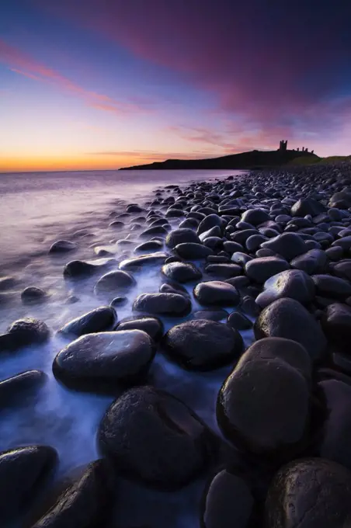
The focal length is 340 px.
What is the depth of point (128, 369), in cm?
192.2
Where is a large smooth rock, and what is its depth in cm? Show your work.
Position in the image: (155, 438)
Endpoints: (106, 411), (206, 465)
Size in pixels = √((206 - 106)² + (465 - 411)²) = 114 px
True size ≈ 52.0 cm
Distance from the camera = focal length × true size / size in pixels = 340 × 52.0 / 114 = 155.1 cm
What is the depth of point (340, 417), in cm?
155.2
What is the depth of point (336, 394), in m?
1.670
